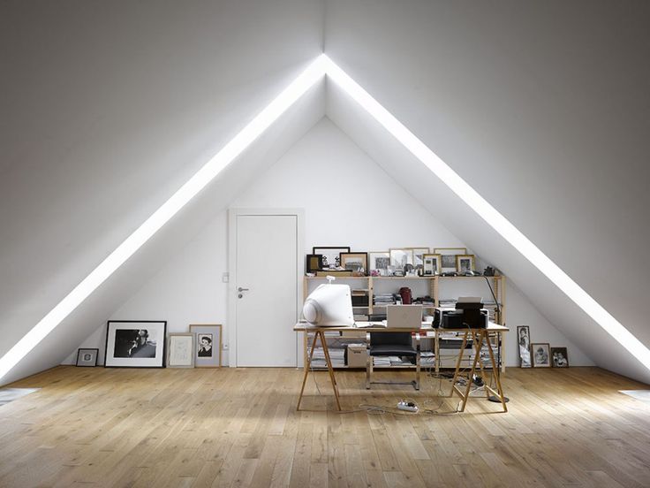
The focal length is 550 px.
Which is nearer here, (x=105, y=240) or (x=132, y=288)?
(x=105, y=240)

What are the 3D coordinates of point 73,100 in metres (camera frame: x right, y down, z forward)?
(-1.11, -0.64, 2.43)

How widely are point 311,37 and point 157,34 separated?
5.82 feet

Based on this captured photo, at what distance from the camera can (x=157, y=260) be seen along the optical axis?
21.8 ft

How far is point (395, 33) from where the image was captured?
10.5 feet

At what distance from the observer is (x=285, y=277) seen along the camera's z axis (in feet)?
23.4

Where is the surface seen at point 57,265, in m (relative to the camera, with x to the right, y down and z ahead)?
(-2.05, 0.17, 4.21)

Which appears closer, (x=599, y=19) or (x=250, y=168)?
(x=599, y=19)

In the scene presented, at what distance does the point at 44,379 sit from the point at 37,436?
2178 mm

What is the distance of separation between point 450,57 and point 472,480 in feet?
8.37

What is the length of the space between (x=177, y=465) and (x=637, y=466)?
10.1 ft

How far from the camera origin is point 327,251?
281 inches

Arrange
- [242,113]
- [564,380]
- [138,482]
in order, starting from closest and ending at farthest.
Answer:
[138,482] < [242,113] < [564,380]

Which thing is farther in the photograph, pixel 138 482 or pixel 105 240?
pixel 105 240

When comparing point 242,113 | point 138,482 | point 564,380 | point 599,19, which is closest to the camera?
point 599,19

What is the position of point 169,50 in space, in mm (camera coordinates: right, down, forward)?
(-748, -926, 2631)

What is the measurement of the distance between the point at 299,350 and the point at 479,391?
2324 mm

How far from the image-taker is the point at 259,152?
610 centimetres

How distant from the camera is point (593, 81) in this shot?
7.69 feet

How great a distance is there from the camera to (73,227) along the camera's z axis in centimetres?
377

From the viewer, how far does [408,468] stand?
12.0 ft

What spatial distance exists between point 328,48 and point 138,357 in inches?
184

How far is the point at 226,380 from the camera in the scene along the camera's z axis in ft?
20.7
